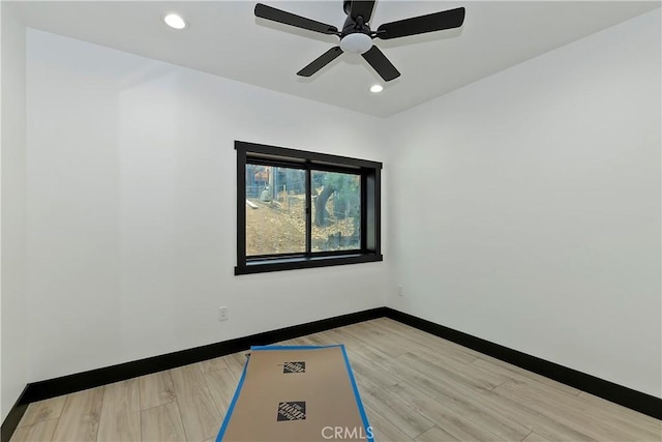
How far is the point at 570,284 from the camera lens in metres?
2.29

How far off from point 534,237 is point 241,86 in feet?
9.93

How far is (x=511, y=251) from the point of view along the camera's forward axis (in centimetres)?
265

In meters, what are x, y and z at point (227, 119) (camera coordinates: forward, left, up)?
(2.80, 1.00, 0.97)

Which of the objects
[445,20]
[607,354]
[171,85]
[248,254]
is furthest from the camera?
[248,254]

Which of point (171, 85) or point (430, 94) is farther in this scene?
point (430, 94)

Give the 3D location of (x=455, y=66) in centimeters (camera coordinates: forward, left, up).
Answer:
(260, -111, 137)

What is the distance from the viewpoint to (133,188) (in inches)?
93.7

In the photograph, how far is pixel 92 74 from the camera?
224 centimetres

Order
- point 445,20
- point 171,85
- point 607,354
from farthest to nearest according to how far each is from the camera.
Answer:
point 171,85
point 607,354
point 445,20

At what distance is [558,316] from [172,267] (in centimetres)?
322

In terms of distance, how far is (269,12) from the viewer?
1.55m

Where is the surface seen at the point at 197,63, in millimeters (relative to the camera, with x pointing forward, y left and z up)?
(2535, 1162, 1364)

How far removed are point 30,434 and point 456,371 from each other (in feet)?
9.72

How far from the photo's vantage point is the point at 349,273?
358 cm

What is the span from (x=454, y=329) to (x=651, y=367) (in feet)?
4.66

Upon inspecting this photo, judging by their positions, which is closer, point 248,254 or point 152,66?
point 152,66

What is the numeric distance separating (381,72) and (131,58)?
2.02 metres

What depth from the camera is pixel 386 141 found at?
391 cm

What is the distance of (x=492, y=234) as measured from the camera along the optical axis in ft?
9.14

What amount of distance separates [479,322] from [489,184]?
1.35 meters

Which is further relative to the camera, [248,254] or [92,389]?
[248,254]

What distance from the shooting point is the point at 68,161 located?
216 centimetres
